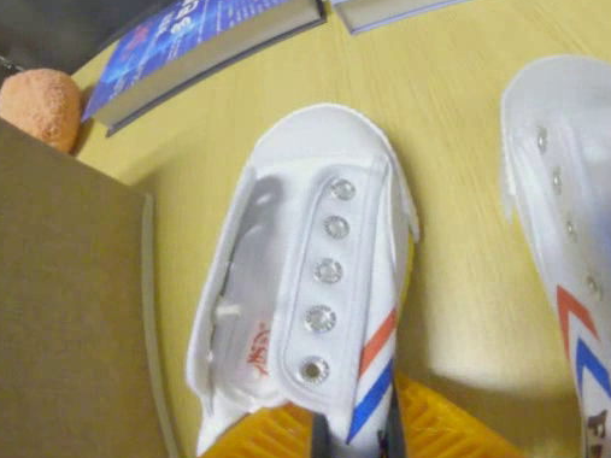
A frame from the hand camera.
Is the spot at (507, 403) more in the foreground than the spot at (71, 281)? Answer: yes
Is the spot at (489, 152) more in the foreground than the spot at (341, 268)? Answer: no
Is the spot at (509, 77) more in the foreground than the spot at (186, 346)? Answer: yes
